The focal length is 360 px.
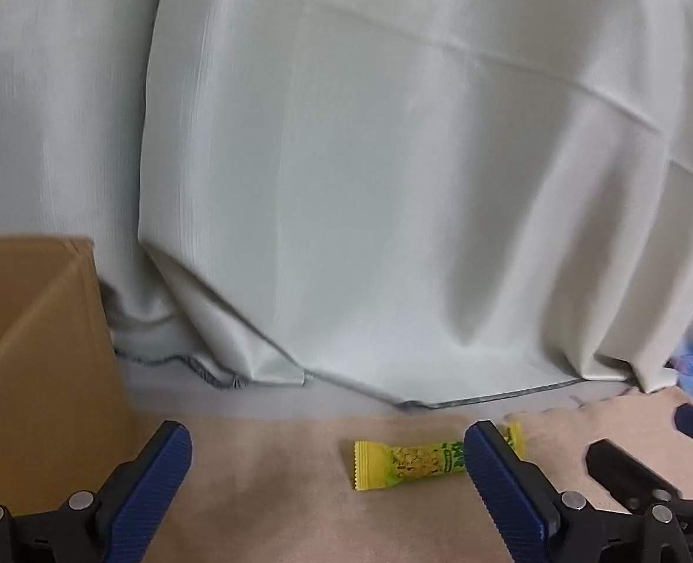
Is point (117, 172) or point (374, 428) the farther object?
point (374, 428)

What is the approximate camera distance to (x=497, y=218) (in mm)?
283

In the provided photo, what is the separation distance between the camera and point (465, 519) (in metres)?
0.204

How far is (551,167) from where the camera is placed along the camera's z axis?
245mm

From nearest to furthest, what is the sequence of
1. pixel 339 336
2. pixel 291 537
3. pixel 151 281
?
1. pixel 291 537
2. pixel 151 281
3. pixel 339 336

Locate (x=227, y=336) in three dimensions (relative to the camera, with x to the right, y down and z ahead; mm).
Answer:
(-91, 41, 262)

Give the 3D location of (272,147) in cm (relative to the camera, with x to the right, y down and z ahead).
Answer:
(-4.3, -8.0, 20.1)

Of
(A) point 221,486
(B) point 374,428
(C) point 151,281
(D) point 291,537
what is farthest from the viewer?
(B) point 374,428

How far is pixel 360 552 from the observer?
0.580 feet

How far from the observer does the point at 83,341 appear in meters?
0.138

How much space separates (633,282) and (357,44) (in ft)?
1.267

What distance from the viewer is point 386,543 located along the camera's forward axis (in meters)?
0.184

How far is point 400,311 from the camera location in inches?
12.69

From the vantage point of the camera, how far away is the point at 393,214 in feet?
0.887

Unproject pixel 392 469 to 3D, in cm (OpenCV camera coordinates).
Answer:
(3.3, 12.7, 22.1)

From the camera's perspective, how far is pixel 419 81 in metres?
0.221

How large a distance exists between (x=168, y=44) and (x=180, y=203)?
88mm

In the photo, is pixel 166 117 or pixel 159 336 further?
pixel 159 336

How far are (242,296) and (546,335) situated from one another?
33.7 centimetres

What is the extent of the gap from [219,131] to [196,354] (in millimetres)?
199

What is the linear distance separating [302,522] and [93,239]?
22.6 cm

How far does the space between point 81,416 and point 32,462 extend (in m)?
0.050

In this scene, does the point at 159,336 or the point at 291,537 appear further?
the point at 159,336
